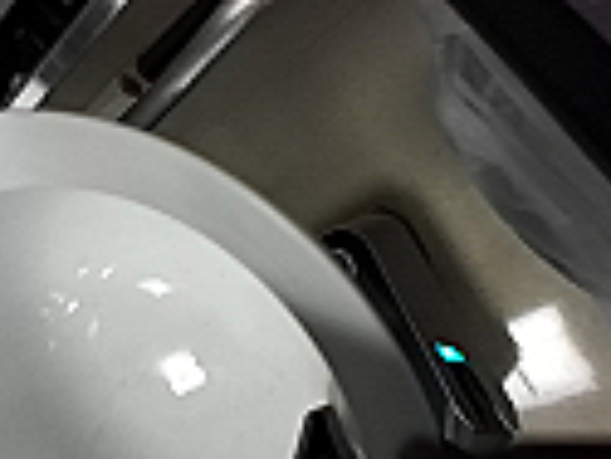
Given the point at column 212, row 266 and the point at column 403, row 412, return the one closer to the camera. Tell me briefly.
The point at column 403, row 412 is closer to the camera.
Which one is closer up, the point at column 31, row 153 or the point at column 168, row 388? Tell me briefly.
The point at column 31, row 153 is closer.
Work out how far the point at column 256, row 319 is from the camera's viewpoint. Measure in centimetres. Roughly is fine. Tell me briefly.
It's roughly 14 centimeters from the lens.
